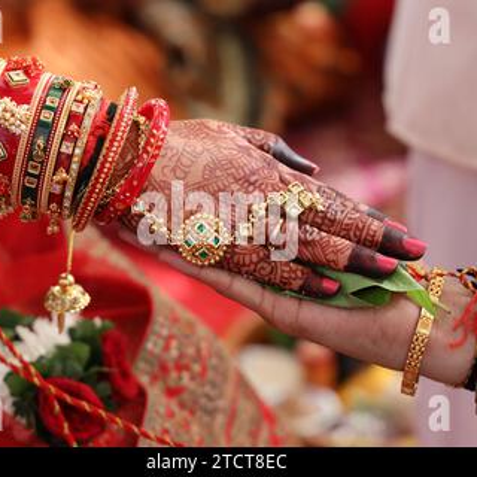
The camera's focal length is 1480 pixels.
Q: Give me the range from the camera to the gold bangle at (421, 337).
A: 25.2 in
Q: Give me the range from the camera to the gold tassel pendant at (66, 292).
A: 25.7 in
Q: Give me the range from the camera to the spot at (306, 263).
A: 24.7 in
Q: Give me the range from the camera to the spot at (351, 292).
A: 24.8 in
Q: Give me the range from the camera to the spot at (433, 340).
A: 25.3 in
